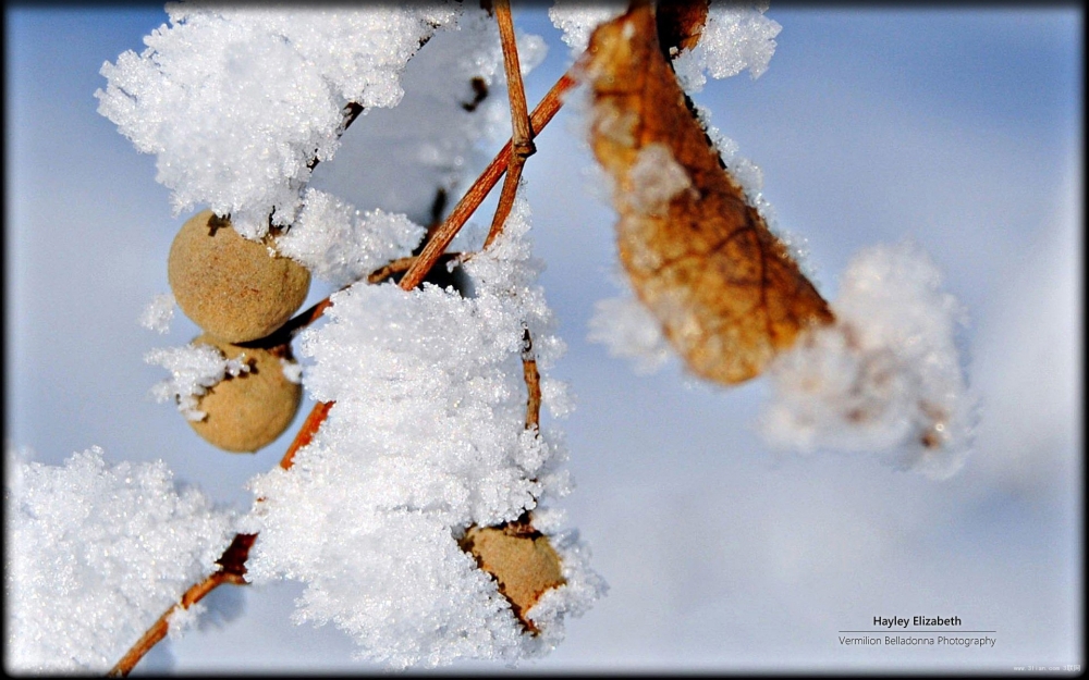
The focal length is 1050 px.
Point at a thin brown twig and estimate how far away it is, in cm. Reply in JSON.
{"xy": [481, 187], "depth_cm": 5.9}
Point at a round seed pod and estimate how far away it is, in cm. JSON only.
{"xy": [232, 281], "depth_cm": 6.3}
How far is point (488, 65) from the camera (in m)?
0.07
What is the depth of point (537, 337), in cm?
6.4
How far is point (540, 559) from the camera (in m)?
0.06
